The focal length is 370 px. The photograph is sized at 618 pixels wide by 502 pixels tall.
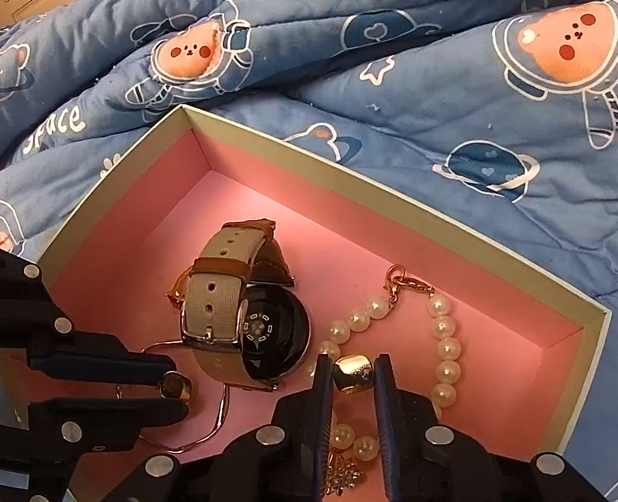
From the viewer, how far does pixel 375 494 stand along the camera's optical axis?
0.373 ft

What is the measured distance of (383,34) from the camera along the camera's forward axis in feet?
0.540

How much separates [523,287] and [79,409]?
0.155 meters

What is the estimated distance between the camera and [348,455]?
0.121 metres

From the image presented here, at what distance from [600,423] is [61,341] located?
218mm

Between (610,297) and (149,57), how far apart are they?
0.964 feet

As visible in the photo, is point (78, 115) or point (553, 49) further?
point (78, 115)

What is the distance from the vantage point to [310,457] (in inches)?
2.90

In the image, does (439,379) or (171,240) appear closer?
(439,379)

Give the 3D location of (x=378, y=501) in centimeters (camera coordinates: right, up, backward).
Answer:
(2.4, -9.4, -11.2)

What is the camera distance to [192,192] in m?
0.194

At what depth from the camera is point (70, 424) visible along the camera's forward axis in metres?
0.087

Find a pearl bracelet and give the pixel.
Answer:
[443,348]

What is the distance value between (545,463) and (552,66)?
0.485 feet

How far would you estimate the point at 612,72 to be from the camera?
95 mm

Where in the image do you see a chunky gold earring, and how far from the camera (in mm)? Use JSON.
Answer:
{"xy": [354, 373], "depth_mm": 118}

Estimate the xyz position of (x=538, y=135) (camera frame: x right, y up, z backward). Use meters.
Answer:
(0.105, 0.056, -0.139)

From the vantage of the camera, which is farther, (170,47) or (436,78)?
(170,47)

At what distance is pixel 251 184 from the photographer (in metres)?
0.184
